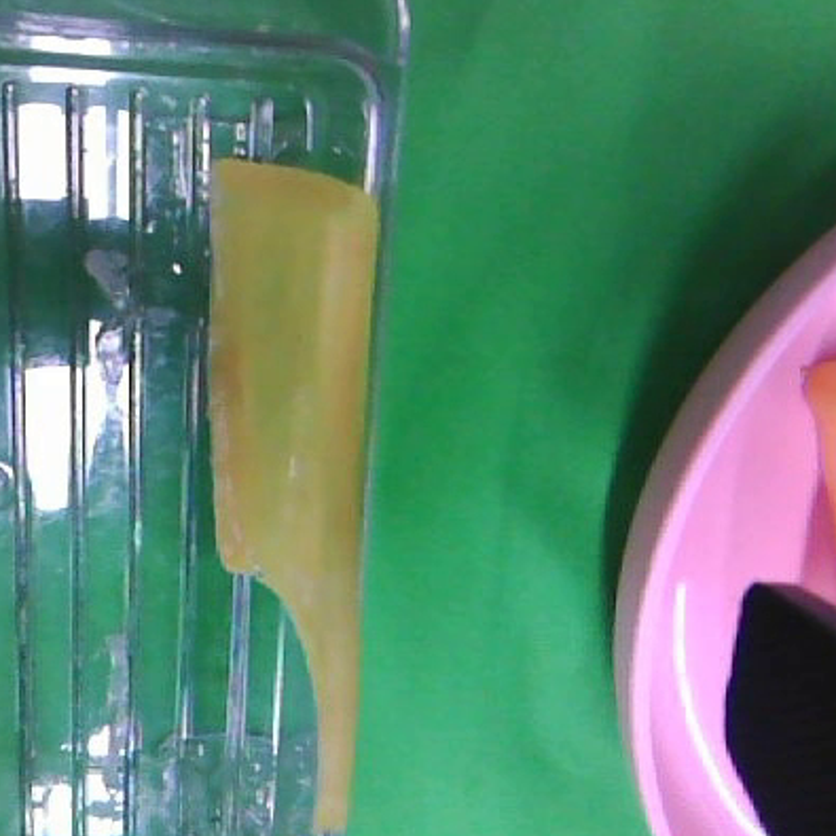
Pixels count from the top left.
Along the approach direction, how far is the plate at (729, 515) past the fingertips, in inches? Leave out the unit.

3.5

how much left or right till im lined up with the plate at (729, 515)
Report lengths in inches. Leave out the unit. Use signs: + is right.

3.4

